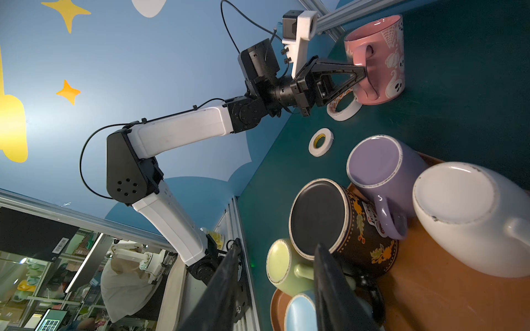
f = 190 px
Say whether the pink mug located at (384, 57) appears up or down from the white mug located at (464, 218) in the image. up
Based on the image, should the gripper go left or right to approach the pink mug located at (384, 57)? right
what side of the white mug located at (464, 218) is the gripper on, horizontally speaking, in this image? left
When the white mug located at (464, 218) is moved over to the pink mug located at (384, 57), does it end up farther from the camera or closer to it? farther
